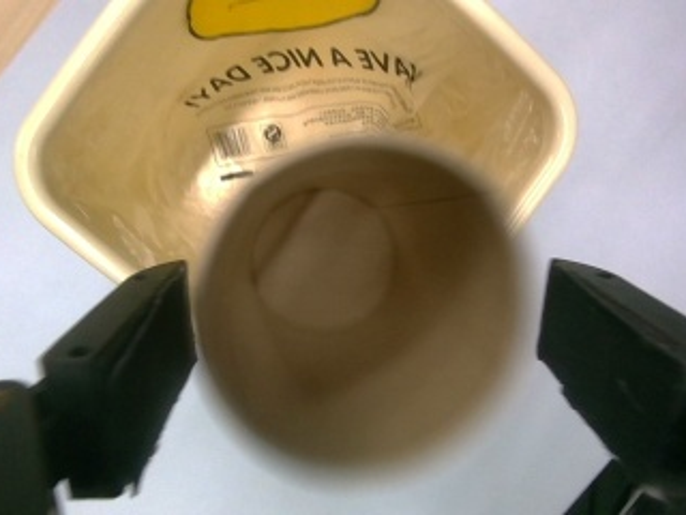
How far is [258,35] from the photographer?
0.756 ft

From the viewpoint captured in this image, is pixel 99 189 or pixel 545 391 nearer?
pixel 99 189

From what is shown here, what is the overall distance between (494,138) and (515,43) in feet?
0.153

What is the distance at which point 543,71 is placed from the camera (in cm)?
16.9

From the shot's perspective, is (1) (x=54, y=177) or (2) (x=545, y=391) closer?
(1) (x=54, y=177)

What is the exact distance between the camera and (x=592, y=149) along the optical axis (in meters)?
0.330

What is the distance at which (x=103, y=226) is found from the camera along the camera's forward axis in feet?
0.540

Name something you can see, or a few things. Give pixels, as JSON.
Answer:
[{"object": "cup", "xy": [339, 258]}]

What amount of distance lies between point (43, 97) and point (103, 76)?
22 millimetres

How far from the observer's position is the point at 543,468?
354mm

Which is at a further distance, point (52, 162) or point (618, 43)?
point (618, 43)

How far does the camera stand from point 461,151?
241mm

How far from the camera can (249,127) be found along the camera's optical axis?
28.2cm

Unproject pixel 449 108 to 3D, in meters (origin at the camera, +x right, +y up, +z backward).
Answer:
(0.052, 0.074, -0.232)

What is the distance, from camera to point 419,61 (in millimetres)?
222

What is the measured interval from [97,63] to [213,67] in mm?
95

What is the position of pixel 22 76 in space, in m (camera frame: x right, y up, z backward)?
(-0.197, 0.112, -0.273)

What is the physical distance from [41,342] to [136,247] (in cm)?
18.2
